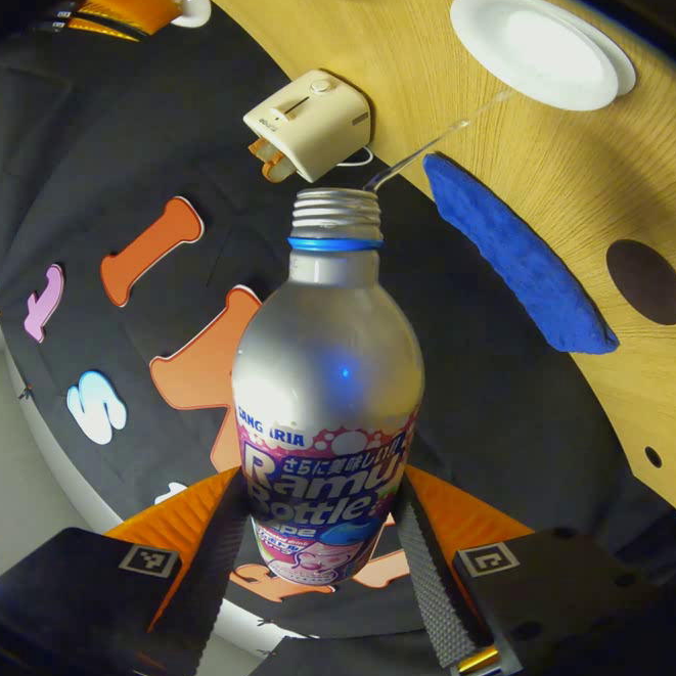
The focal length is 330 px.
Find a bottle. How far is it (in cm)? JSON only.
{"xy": [329, 357], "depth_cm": 8.6}
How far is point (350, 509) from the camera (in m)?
0.10
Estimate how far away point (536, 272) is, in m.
0.33
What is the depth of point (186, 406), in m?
0.62
